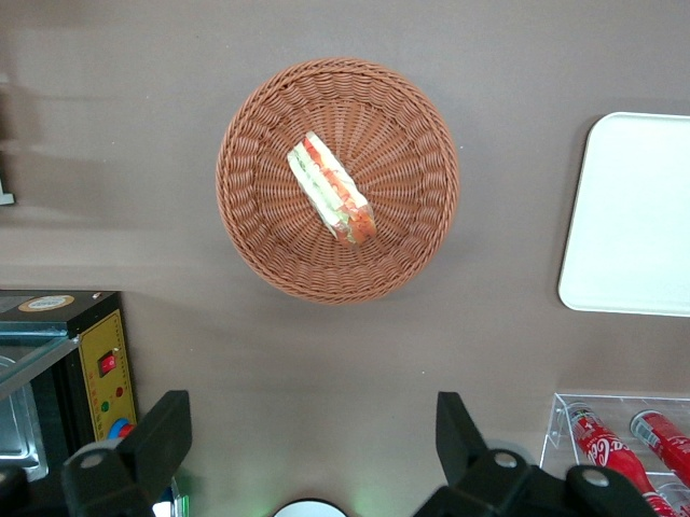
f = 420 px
Robot, how far are your fingertips from the reddish-brown wicker basket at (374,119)?
1: 798 millimetres 2: 438 millimetres
Answer:
2: 438 millimetres
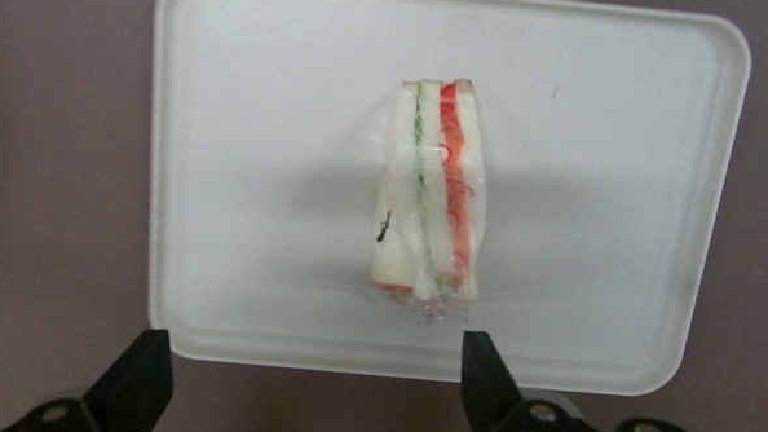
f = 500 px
Robot, how far are your fingertips from the tray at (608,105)?
1: 55 millimetres 2: 119 millimetres 3: 25 millimetres 4: 261 millimetres
Answer:
4: 261 millimetres
